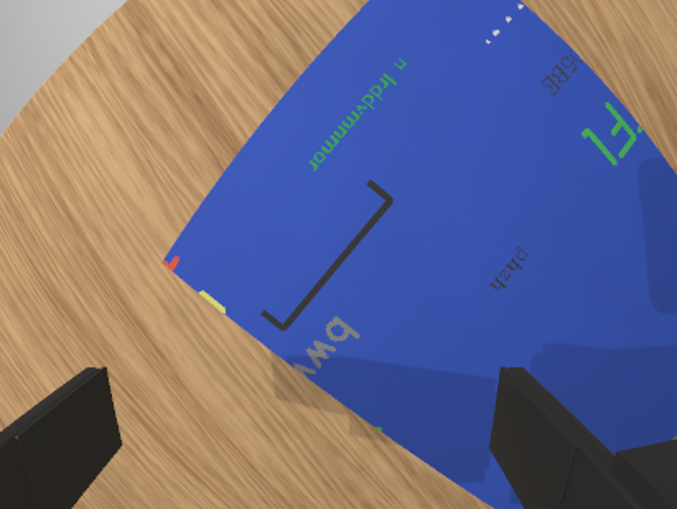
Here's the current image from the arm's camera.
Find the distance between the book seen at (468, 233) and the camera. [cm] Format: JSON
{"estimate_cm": 11.8}
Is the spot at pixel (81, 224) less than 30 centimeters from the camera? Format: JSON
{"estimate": true}
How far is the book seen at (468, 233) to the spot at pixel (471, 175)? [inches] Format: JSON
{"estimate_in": 0.6}
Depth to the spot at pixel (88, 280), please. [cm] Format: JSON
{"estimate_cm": 15.0}
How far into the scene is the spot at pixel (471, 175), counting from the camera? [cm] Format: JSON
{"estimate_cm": 11.6}
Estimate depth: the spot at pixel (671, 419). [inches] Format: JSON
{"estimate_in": 4.9}
